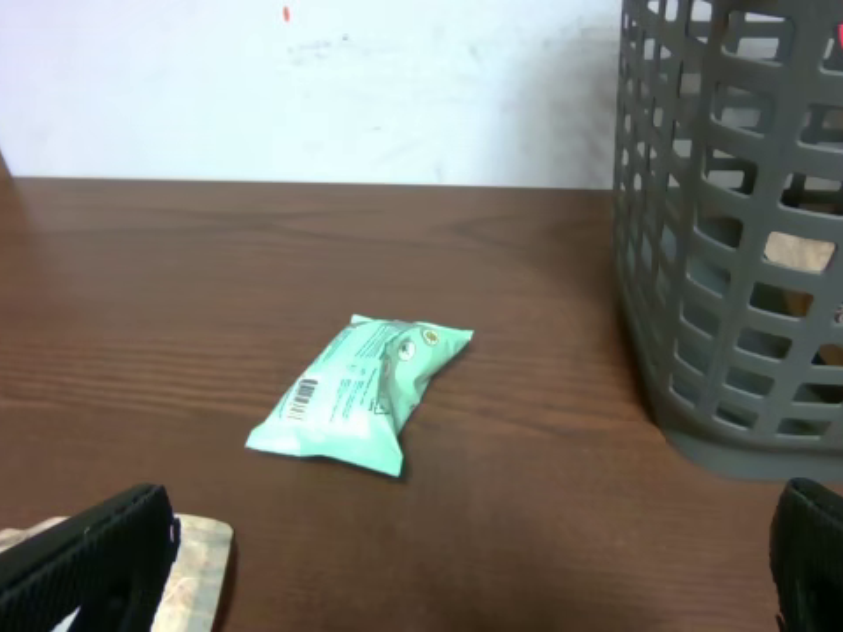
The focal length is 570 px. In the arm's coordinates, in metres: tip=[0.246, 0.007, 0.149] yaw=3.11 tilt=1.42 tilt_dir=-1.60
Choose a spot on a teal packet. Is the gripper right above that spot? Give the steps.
Teal packet: at (341, 413)
Where the gripper would land: below the picture
Error right in the picture ≈ -0.052 m
Error up in the picture ≈ 0.153 m
Picture right, in the arm's axes = (cos(yaw), sin(yaw)) = (cos(3.11), sin(3.11)) = (-1.000, 0.032)
Picture up, in the arm's axes = (-sin(yaw), cos(yaw)) = (-0.032, -1.000)
Move = error right × picture right + error up × picture up = -0.052 × (-1.000, 0.032) + 0.153 × (-0.032, -1.000) = (0.047, -0.155) m
Goal = tip + move = (0.246, 0.007) + (0.047, -0.155) = (0.293, -0.148) m
Distance to move = √(0.047² + (-0.155)²) = 0.162 m
Lined up (within 0.02 m)? 0.162 ≥ 0.02, so no
